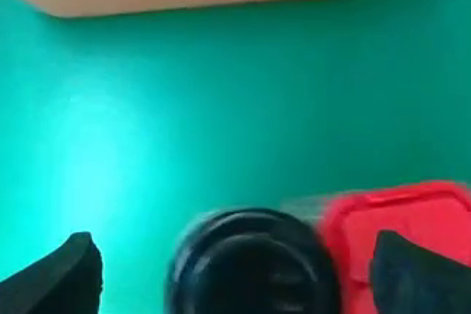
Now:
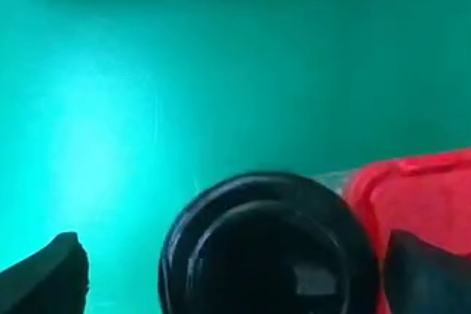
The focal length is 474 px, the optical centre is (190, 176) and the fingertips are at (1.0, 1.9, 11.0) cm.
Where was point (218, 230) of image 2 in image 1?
[215, 256]
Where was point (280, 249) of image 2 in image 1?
[264, 271]
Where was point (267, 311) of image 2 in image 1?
out of view
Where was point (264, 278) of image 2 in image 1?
[251, 294]
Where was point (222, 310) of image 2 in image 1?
out of view
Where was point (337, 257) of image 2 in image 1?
[310, 278]
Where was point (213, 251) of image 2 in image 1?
[212, 272]
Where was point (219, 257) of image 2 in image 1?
[216, 277]
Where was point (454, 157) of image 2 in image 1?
[412, 190]
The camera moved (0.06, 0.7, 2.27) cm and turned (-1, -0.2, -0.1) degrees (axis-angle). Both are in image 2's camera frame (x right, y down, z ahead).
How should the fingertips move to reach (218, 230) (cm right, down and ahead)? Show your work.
In image 1: (215, 256)
Lens distortion: small
Corrected for the turn = (215, 256) rotated by (1, 0.2, 0.1) degrees = (216, 248)
Disparity in y = 248 - 230 = 18 px
Pixels from centre = 248 - 176 = 72 px
Depth = (focal length * move down - pixels from centre * move ahead) / disparity = (474 * 0.7 - 72 * 2.27) / 18 = (331.8 - 163.44) / 18 = 168.36 / 18 = 9.4 cm
Right of the camera = (x - centre x) * depth / focal length = (218 - 190) * 9.4 / 474 = 0.6 cm
Down from the camera = (y - centre y) * depth / focal length = (230 - 176) * 9.4 / 474 = 1.1 cm
From the fingertips = (right, down, depth) - fingertips = (0.6, 1.1, 9.4) - (1.0, 1.9, 11.0) = (-0.4, -0.8, -1.6) cm
Between the fingers? maybe
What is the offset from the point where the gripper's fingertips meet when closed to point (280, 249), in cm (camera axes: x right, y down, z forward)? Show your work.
In image 1: (264, 271)
Lens distortion: small
Corrected for the turn = (264, 271) rotated by (1, 0.2, 0.1) degrees = (265, 263)
Disparity in x = 265 - 280 = -15 px
Pixels from centre = 265 - 190 = 75 px
Depth = (focal length * move right - pixels from centre * move ahead) / disparity = (474 * 0.06 - 75 * 2.27) / (-15) = (28.44 - 170.25) / (-15) = -141.81 / (-15) = 9.5 cm
Right of the camera = (x - centre x) * depth / focal length = (280 - 190) * 9.5 / 474 = 1.8 cm
Down from the camera = (y - centre y) * depth / focal length = (249 - 176) * 9.5 / 474 = 1.5 cm
From the fingertips = (right, down, depth) - fingertips = (1.8, 1.5, 9.5) - (1.0, 1.9, 11.0) = (0.8, -0.4, -1.5) cm
Between the fingers? yes
